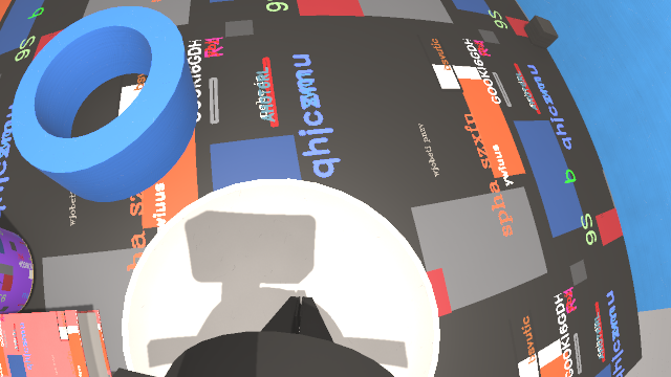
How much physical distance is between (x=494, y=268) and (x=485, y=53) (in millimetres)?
195

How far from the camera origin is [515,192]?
0.222 m

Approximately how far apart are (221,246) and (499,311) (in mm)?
176

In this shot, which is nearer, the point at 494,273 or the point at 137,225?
the point at 137,225

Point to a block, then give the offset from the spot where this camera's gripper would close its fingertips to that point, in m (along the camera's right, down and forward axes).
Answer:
[540, 31], offset (0.234, -0.220, 0.140)

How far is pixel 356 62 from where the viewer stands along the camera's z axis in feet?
0.753

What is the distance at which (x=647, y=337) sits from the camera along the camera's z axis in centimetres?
127.1

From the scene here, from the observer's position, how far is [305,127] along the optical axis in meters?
0.203

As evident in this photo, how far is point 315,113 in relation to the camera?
20.8cm

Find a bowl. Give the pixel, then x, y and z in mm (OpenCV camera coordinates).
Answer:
(272, 261), at (-33, 38, 168)

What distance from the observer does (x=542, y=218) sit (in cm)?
22.0

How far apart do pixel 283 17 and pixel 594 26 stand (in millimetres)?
480

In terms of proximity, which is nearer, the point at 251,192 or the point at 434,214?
the point at 251,192

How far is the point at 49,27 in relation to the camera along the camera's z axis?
0.190 m

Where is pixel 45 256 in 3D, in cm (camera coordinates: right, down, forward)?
(-17.6, 4.1, 14.2)

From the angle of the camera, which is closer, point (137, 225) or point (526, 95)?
point (137, 225)

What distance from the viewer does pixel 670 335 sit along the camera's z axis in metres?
1.326

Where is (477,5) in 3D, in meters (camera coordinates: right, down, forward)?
(0.153, -0.197, 0.295)

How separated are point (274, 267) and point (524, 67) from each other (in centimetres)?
29.4
